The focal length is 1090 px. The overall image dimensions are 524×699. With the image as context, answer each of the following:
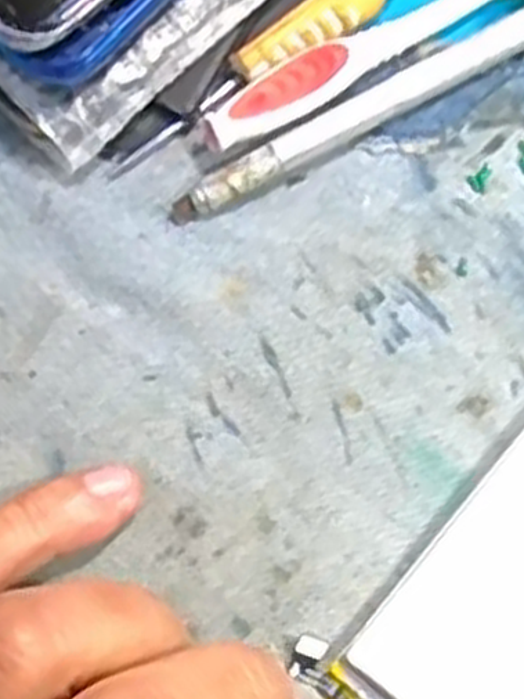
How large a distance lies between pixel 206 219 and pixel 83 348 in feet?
0.130

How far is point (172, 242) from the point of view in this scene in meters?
0.240

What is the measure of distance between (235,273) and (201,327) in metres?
0.015

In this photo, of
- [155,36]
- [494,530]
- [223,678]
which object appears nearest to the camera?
[223,678]

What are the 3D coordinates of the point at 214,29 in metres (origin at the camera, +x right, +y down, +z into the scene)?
(-0.010, -0.071, 0.243)

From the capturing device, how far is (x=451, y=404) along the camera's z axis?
231mm

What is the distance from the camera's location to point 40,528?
209 millimetres

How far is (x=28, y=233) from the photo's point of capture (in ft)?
0.790

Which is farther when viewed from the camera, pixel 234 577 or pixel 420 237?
pixel 420 237

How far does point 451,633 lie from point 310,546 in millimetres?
33

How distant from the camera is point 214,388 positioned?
23.1cm

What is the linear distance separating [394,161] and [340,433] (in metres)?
0.064

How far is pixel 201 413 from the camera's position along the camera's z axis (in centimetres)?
23.0

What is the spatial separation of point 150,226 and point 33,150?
0.105 ft

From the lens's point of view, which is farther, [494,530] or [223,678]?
[494,530]

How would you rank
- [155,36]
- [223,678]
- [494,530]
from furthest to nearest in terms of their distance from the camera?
[155,36] → [494,530] → [223,678]

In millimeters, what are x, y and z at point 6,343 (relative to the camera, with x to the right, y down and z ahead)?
(-55, -1, 234)

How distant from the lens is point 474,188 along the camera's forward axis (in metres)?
0.241

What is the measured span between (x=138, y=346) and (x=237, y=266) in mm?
28

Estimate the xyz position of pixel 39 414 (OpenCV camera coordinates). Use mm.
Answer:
(-47, 14, 230)

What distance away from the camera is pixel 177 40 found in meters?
0.240

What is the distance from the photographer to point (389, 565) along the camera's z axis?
8.64 inches

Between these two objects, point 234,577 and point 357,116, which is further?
point 357,116
